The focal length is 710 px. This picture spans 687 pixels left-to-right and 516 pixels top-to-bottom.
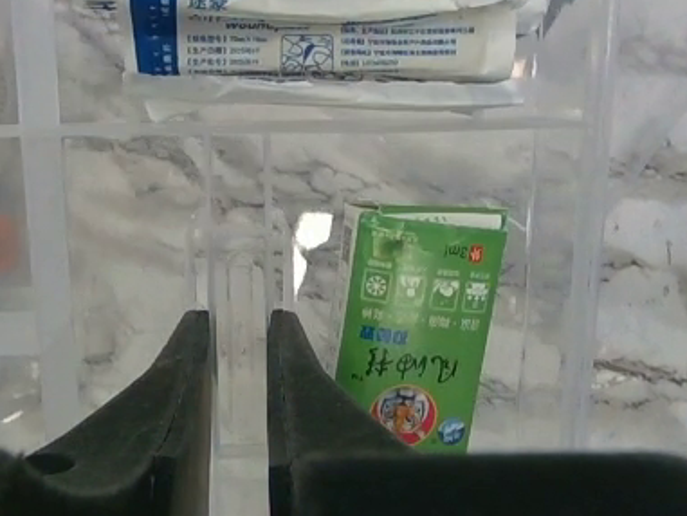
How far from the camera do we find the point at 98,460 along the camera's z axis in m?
0.073

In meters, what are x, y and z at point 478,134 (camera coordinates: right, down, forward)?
(0.063, -0.059, 0.341)

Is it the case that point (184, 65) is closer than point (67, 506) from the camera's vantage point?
No

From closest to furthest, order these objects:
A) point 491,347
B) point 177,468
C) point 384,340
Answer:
point 177,468, point 384,340, point 491,347

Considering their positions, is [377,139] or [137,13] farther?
[377,139]

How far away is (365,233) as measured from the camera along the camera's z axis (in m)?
0.161

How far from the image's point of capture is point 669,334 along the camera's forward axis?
34.0 centimetres

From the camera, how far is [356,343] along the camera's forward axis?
166 mm

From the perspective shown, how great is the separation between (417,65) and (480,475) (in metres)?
0.127

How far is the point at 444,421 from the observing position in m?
0.165

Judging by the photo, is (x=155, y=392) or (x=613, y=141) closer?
(x=155, y=392)

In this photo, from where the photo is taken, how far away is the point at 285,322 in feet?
0.435

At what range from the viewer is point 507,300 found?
33.8 cm

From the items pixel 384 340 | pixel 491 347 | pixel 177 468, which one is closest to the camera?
pixel 177 468

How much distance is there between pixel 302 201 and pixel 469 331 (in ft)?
0.602

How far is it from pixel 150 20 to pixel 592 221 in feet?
0.392

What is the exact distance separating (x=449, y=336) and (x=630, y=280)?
8.16 inches

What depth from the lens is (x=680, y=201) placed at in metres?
0.344

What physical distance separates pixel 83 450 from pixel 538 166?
0.289 m

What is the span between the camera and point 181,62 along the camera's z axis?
145 millimetres

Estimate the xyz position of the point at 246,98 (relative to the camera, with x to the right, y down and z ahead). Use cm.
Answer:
(-2.1, -3.5, 15.3)

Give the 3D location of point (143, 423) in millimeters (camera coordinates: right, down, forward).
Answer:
(-25, 20, 86)

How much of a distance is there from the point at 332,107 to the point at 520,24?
4.5 centimetres
